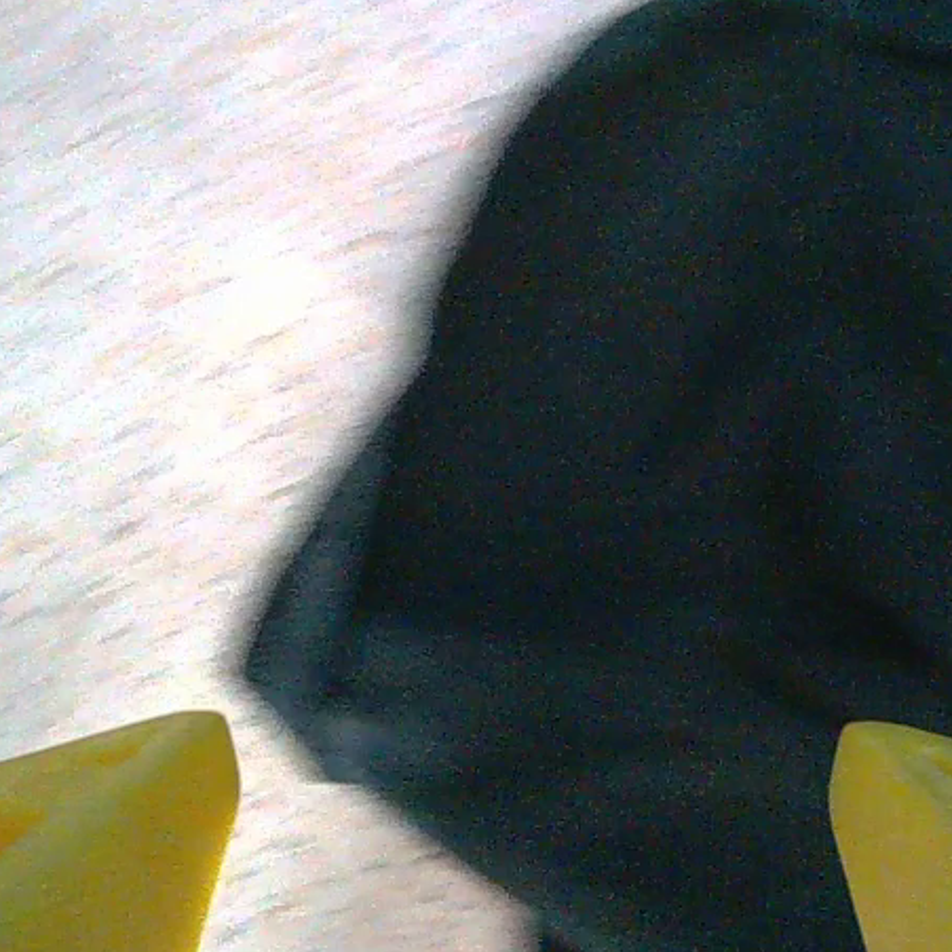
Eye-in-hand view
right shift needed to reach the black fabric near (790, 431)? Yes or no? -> yes
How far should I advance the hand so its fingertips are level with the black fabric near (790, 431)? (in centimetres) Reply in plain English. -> The remaining forward travel before the fingers are even with the black fabric near (790, 431) is 11.0 cm.
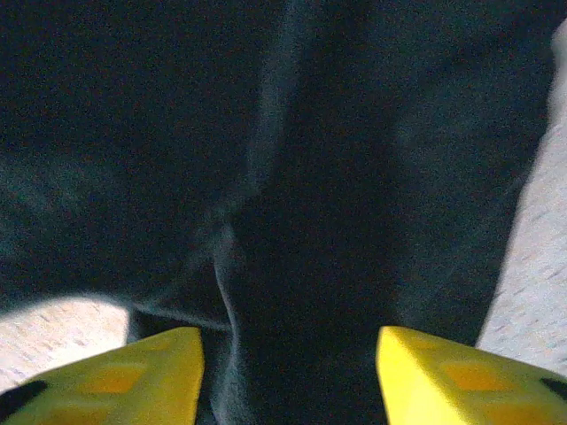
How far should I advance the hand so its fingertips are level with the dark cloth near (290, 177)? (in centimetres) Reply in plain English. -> The remaining forward travel before the fingers are even with the dark cloth near (290, 177) is 8.7 cm.
